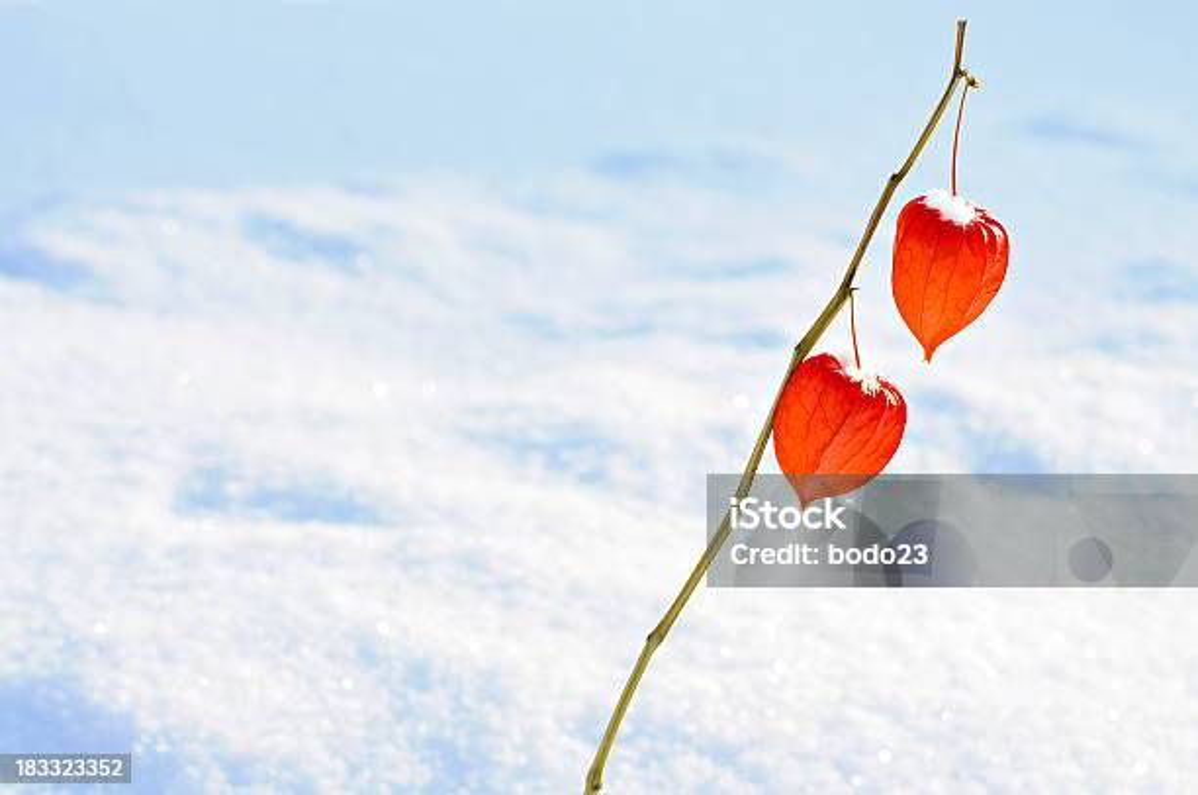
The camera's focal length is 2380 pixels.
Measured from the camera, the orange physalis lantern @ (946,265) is 30.1 inches away.
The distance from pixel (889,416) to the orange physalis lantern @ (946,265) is 2.1 inches.
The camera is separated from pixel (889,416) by 30.7 inches.
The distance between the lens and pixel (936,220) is 30.3 inches.
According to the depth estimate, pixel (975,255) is 30.1 inches from the camera.
